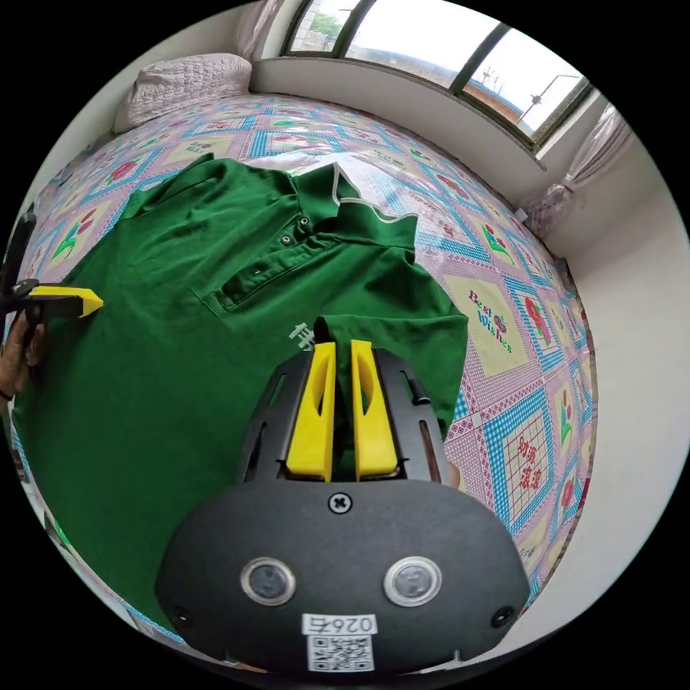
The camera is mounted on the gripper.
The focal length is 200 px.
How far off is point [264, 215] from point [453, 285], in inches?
15.8 inches

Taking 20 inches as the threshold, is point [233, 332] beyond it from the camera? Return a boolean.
false

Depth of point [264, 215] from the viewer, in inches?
11.2 inches

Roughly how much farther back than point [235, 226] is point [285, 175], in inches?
1.9 inches

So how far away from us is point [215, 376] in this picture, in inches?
8.2 inches

